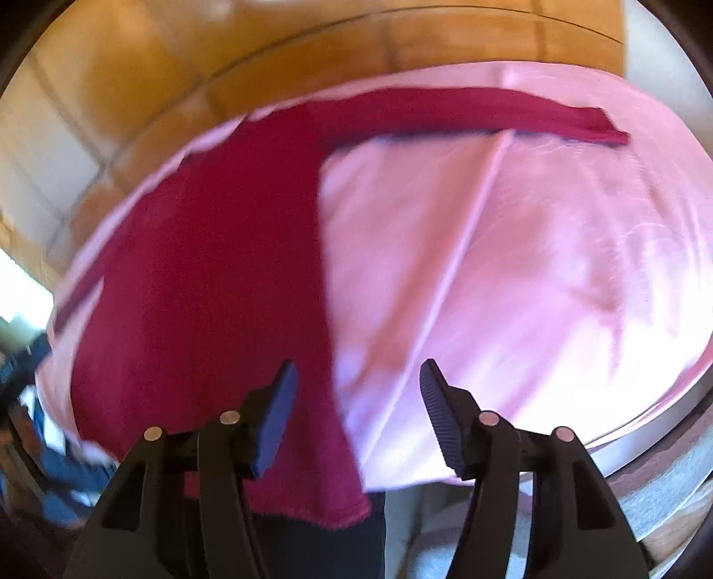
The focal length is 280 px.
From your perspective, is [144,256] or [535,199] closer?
[535,199]

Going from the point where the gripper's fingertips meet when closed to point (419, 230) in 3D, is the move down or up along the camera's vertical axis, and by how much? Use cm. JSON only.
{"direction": "up", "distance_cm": 9.3}

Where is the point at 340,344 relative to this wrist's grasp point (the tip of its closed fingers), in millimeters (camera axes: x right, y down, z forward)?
(-11, -6, 61)

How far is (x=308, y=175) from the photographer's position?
276mm

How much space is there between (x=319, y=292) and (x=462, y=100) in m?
0.285

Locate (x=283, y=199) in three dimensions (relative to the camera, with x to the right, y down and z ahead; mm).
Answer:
(-75, -106, 268)

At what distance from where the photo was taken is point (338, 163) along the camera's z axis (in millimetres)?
271

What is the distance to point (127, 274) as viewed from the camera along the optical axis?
31.7 centimetres

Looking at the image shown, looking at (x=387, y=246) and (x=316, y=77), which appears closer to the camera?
(x=387, y=246)

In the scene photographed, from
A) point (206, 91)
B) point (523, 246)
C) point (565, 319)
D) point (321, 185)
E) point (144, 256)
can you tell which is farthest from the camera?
point (206, 91)

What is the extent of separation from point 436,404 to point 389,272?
12.1 cm

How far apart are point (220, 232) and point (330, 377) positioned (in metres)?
0.209

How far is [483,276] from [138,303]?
39.2 centimetres

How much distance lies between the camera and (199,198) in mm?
320

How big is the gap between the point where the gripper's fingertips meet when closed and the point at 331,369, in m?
0.058

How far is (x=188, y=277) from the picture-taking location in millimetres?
267

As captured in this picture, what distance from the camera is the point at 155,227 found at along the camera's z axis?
33.6 cm

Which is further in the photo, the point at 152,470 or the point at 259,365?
the point at 259,365

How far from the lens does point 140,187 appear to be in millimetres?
553

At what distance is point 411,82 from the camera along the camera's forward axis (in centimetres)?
36.1

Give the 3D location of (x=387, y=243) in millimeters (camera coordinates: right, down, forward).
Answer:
(26, -45, 211)

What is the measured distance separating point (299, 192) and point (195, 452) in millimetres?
258

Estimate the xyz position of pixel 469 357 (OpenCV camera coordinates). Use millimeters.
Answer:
(73, 36, 162)

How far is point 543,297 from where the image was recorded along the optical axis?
16.1 cm

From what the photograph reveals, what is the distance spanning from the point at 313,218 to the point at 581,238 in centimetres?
24.3

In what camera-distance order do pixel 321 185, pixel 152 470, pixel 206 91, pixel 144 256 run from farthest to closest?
pixel 206 91 → pixel 144 256 → pixel 321 185 → pixel 152 470

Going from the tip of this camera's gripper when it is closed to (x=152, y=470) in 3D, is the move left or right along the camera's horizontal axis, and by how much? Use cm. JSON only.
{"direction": "left", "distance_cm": 5.8}
